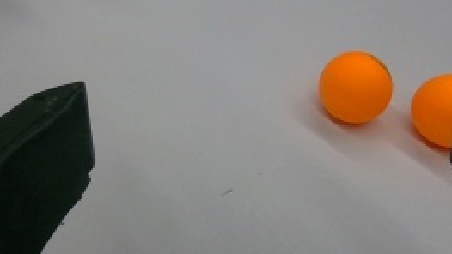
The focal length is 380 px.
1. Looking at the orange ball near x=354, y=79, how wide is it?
About 0.039 m.
